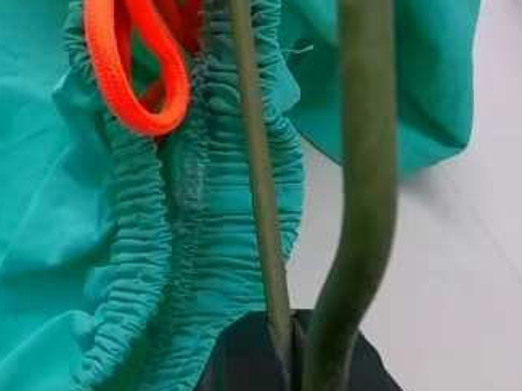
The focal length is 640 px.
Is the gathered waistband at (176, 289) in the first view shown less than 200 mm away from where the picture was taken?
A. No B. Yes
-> B. Yes
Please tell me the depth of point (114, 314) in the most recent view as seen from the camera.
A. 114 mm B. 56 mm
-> A. 114 mm
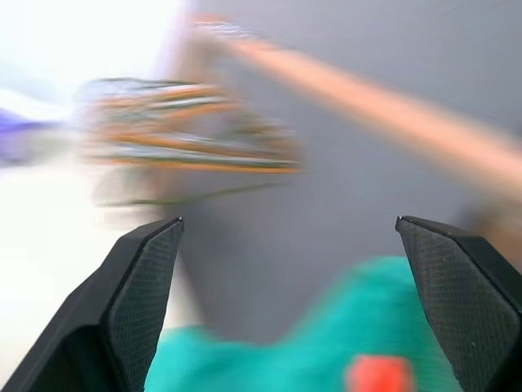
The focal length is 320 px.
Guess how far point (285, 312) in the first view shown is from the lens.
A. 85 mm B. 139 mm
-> A. 85 mm
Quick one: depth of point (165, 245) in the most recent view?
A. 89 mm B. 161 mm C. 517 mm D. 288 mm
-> A. 89 mm
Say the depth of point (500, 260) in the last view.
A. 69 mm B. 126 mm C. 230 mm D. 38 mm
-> A. 69 mm
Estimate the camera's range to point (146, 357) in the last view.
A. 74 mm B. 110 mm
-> A. 74 mm
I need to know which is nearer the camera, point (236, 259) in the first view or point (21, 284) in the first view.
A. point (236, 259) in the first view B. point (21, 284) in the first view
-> A. point (236, 259) in the first view
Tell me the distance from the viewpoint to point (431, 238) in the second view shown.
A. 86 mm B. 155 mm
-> A. 86 mm
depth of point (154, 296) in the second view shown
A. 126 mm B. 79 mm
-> B. 79 mm
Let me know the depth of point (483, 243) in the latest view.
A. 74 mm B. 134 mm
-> A. 74 mm
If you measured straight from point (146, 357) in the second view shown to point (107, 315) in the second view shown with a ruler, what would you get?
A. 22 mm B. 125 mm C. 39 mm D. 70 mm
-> A. 22 mm
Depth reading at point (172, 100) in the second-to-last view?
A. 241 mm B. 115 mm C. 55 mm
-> B. 115 mm
